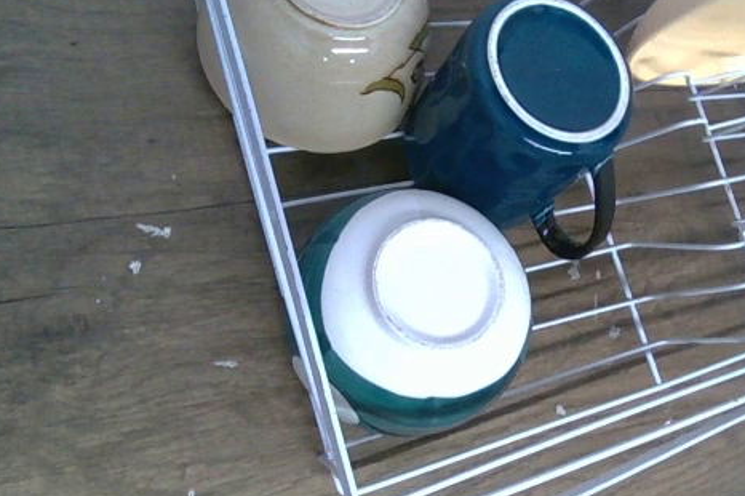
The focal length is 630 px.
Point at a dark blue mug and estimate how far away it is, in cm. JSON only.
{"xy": [525, 111], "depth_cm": 25.8}
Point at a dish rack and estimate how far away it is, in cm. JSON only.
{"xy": [723, 304], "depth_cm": 41.8}
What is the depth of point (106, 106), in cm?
29.5
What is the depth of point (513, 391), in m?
0.343
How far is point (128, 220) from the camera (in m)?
0.288
